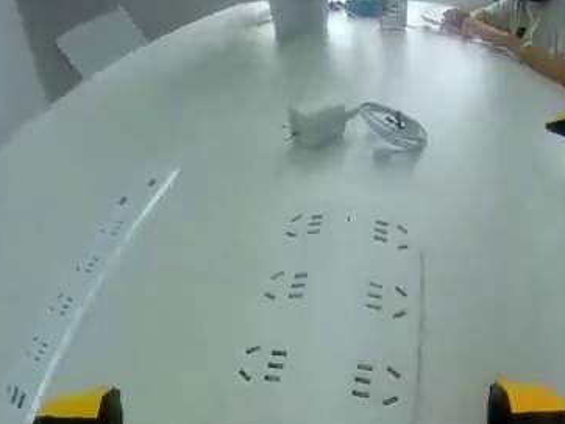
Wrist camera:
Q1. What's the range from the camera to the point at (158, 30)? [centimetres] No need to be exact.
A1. 195 cm

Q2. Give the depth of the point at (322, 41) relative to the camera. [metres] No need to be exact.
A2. 0.61 m

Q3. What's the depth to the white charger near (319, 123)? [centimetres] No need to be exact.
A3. 30 cm

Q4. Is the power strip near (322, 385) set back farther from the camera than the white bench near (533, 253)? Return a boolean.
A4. false

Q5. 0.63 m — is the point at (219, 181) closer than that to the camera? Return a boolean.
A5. true

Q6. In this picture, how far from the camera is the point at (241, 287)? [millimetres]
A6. 203 mm

